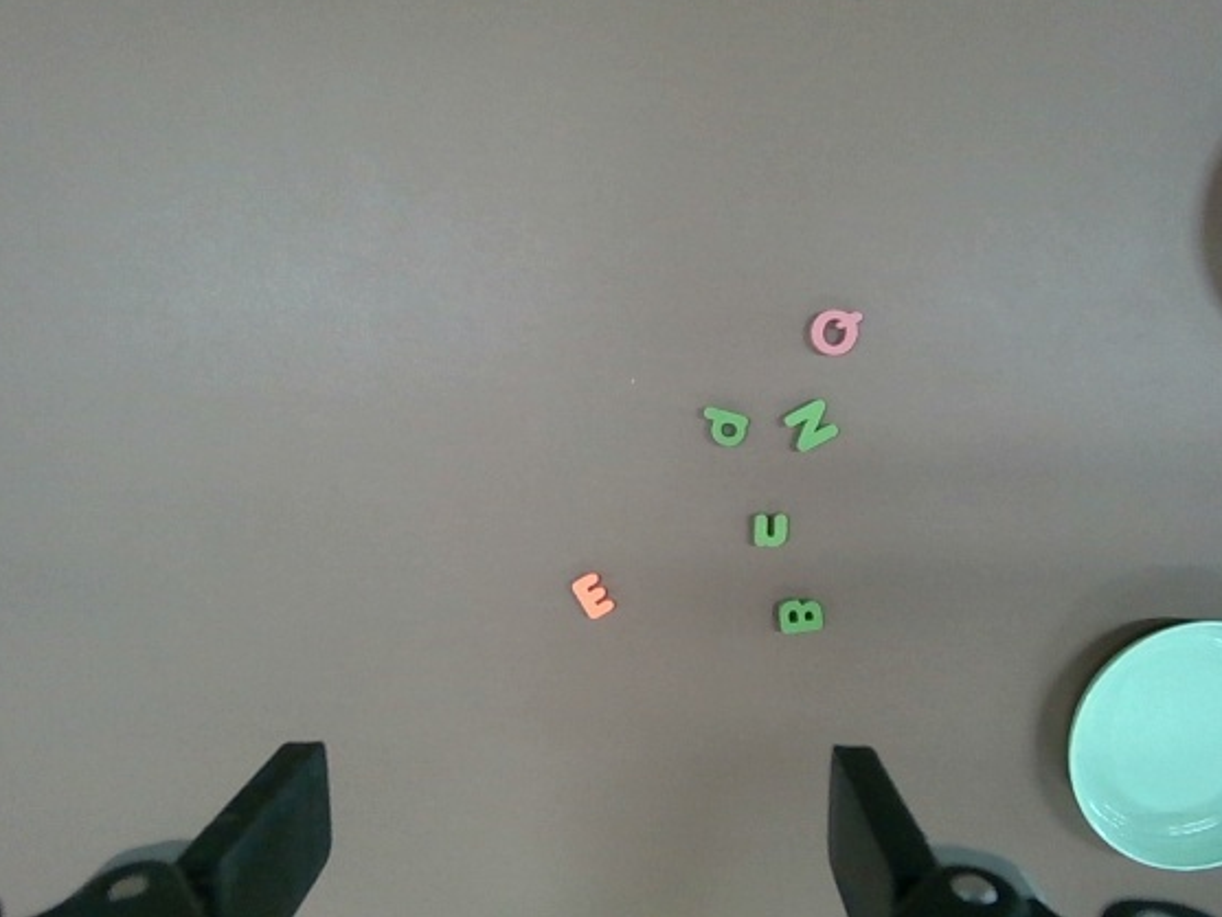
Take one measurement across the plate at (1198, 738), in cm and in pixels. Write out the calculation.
Actual size ≈ 19.5 cm
Edge pixels: (1197, 621), (1197, 867)
Size in the image = 867 - 621 = 246 px
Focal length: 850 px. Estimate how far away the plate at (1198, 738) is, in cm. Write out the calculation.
Distance from the camera = focal length × actual size / size in the image = 850 × 19.5 / 246 = 67.4 cm
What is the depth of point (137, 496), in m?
0.62
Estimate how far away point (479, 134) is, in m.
0.59
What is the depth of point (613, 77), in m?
0.59
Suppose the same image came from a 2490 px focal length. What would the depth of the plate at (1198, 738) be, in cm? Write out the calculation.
Distance from the camera = focal length × actual size / size in the image = 2490 × 19.5 / 246 = 197.4 cm
